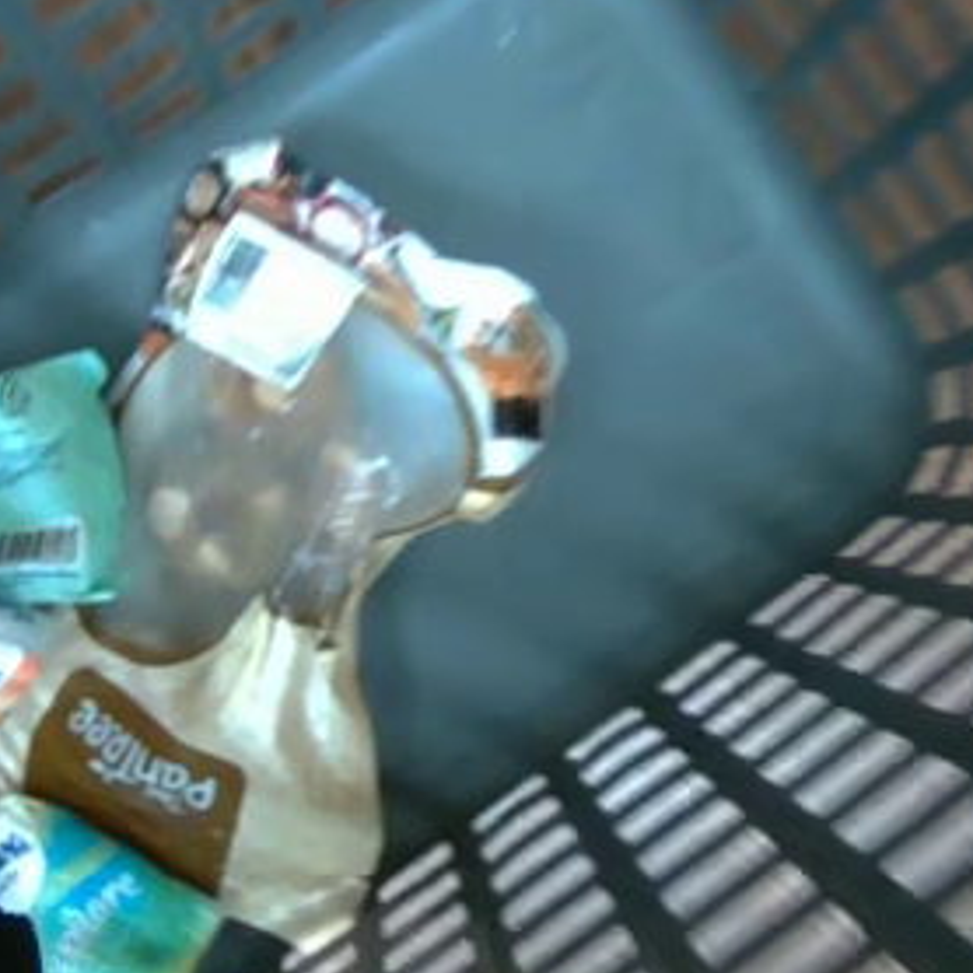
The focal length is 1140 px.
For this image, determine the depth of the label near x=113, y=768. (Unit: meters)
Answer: 0.336 meters.
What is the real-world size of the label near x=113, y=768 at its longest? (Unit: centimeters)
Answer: 6.6 centimeters.
